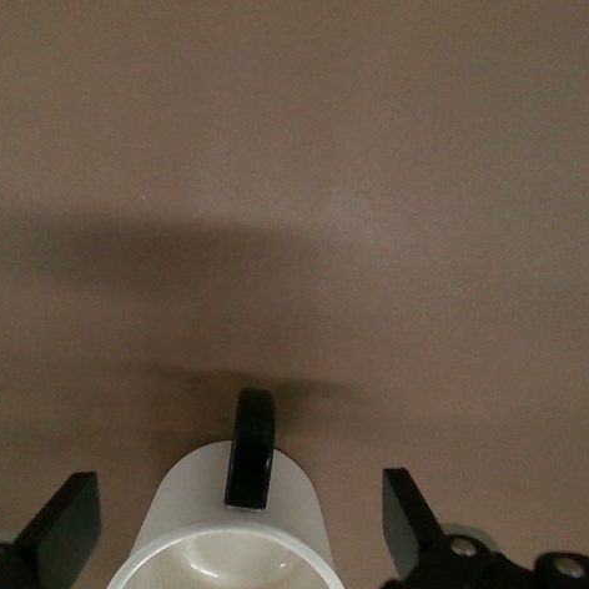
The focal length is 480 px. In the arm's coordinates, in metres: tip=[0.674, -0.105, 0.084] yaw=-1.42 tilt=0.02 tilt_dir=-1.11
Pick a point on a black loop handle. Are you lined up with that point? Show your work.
Black loop handle: pixel (255, 418)
Going straight down, the gripper lands at: (243, 456)
Error right in the image: about 0.004 m
Error up in the image: about 0.014 m
Image right, in the arm's axes = (cos(yaw), sin(yaw)) = (cos(-1.42), sin(-1.42)) = (0.150, -0.989)
Image up, in the arm's axes = (-sin(yaw), cos(yaw)) = (0.989, 0.150)
Move = error right * image right + error up * image up = 0.004 * (0.150, -0.989) + 0.014 * (0.989, 0.150) = (0.014, -0.002) m
New position = tip + move = (0.674, -0.105) + (0.014, -0.002) = (0.688, -0.107) m
Length of the move = sqrt(0.014^2 + (-0.002)^2) = 0.014 m
Lined up (within 0.02 m)? 0.014 < 0.02, so yes
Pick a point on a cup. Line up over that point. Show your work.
Cup: pixel (209, 523)
Going straight down, the gripper lands at: (243, 456)
Error right in the image: about -0.014 m
Error up in the image: about -0.023 m
Image right, in the arm's axes = (cos(yaw), sin(yaw)) = (cos(-1.42), sin(-1.42)) = (0.150, -0.989)
Image up, in the arm's axes = (-sin(yaw), cos(yaw)) = (0.989, 0.150)
Move = error right * image right + error up * image up = -0.014 * (0.150, -0.989) + (-0.023) * (0.989, 0.150) = (-0.025, 0.010) m
New position = tip + move = (0.674, -0.105) + (-0.025, 0.010) = (0.649, -0.095) m
Length of the move = sqrt((-0.025)^2 + 0.010^2) = 0.027 m
Lined up to begin with (within 0.02 m)? 0.027 >= 0.02, so no
